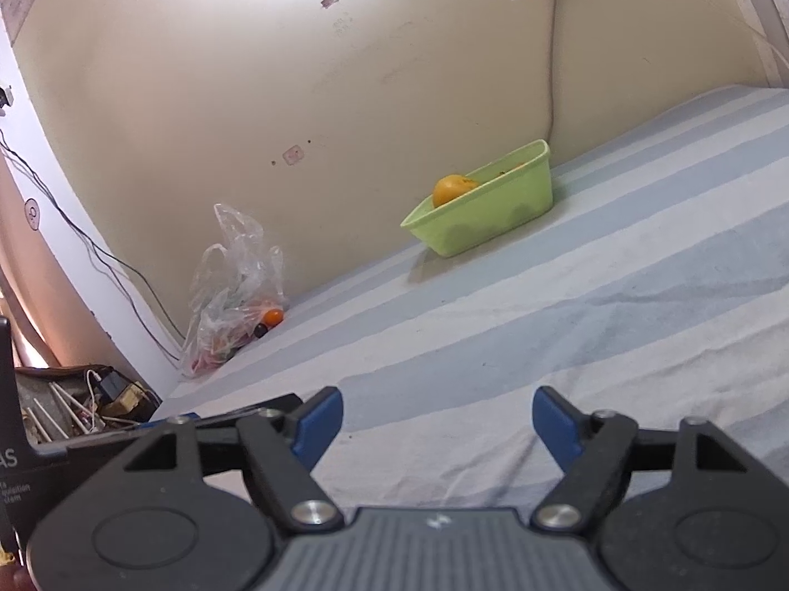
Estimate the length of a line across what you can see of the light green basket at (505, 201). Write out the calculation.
Real size ≈ 15.1 cm
Opposite edges: (418, 238), (550, 171)
Apparent size = √((550 - 418)² + (238 - 171)²) = 148 px
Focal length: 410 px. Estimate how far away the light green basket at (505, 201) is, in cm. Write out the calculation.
Distance from the camera = focal length × real size / apparent size = 410 × 15.1 / 148 = 41.8 cm
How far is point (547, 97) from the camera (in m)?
0.525
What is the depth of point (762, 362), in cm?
12.9
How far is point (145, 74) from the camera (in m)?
0.564
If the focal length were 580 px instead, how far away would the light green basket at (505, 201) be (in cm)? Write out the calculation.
Distance from the camera = focal length × real size / apparent size = 580 × 15.1 / 148 = 59.2 cm
